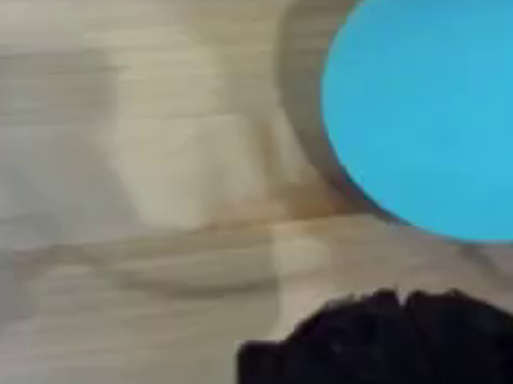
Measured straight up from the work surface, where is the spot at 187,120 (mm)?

0 millimetres

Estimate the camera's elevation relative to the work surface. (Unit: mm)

303 millimetres

